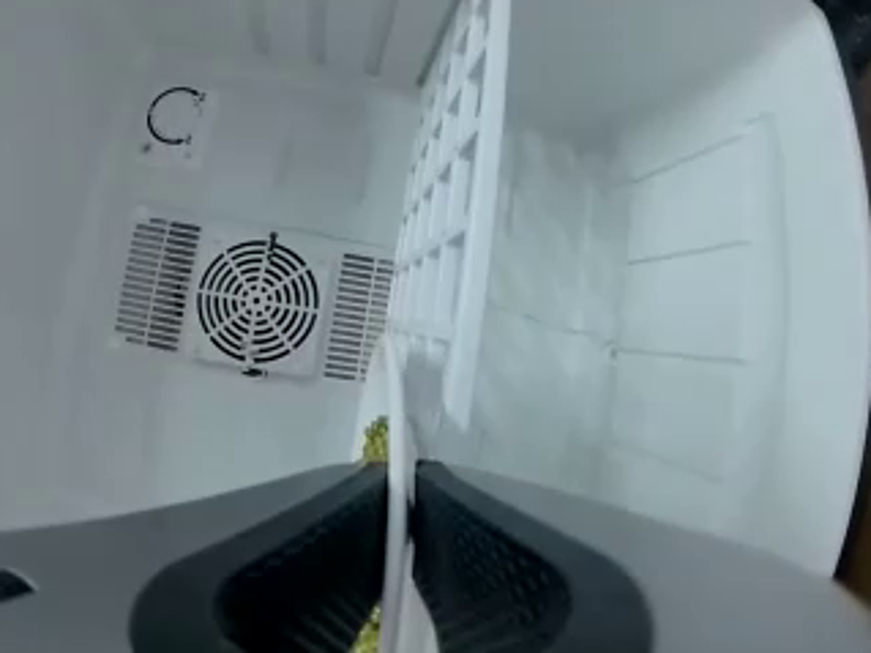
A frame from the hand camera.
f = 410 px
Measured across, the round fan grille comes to 3 inches.
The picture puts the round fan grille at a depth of 10 inches.
